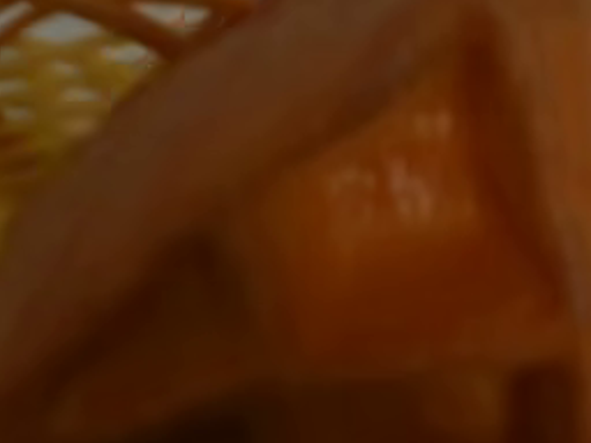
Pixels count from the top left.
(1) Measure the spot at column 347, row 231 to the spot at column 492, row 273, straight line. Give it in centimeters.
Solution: 1 cm.
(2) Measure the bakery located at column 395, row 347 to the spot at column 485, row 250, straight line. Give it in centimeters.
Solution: 1 cm.
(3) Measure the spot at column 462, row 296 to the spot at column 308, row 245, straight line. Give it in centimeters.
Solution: 1 cm.
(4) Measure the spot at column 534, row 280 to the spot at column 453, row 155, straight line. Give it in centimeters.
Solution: 1 cm.
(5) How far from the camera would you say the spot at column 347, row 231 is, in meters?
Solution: 0.09 m.
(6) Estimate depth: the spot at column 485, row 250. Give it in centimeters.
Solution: 9 cm.
